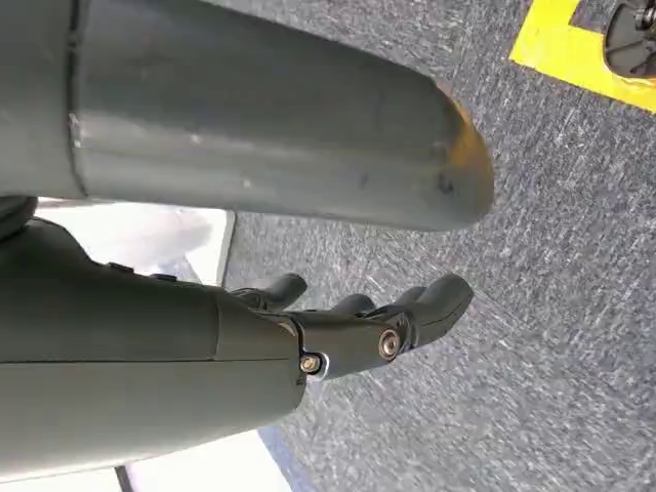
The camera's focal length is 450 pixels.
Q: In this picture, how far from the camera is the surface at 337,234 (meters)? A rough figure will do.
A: 0.91 meters
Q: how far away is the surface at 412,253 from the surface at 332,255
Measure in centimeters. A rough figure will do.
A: 22 centimeters
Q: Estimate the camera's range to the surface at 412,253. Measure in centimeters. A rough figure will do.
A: 76 centimeters
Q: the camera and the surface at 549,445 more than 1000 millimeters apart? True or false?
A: false
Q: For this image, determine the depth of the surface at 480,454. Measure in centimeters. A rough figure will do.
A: 68 centimeters
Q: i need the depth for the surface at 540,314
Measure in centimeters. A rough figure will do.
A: 59 centimeters
